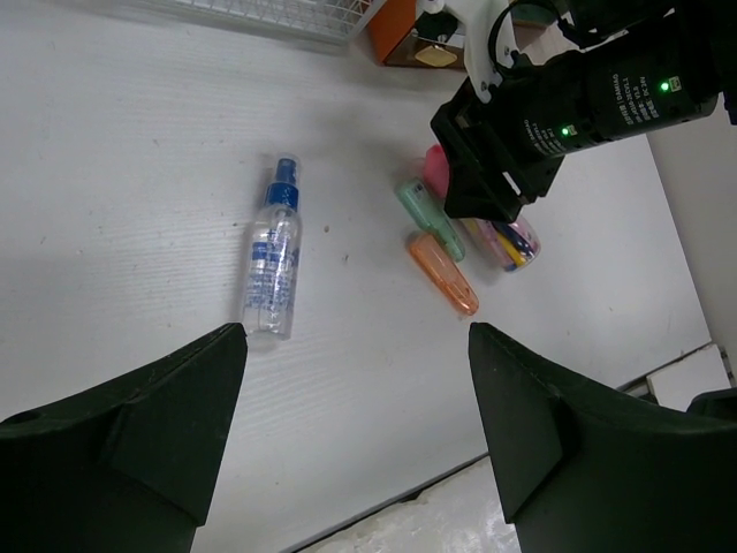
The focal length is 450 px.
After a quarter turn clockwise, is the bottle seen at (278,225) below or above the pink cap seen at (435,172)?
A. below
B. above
B. above
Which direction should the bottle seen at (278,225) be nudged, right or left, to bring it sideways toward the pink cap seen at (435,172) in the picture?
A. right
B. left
A. right
